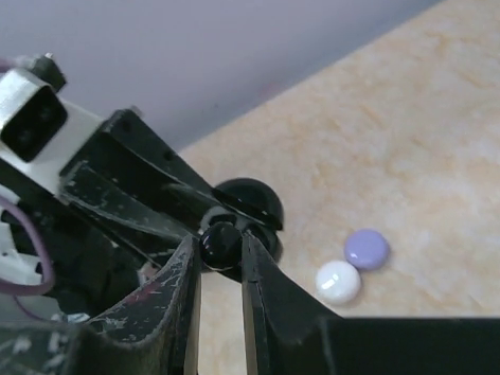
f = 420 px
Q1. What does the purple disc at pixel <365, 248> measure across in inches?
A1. 2.0 inches

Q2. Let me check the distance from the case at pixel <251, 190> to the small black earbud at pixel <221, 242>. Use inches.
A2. 3.1 inches

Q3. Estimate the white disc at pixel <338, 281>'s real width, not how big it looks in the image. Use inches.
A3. 1.9 inches

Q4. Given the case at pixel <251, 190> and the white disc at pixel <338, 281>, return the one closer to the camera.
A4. the case

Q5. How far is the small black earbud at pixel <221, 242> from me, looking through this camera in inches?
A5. 5.6 inches

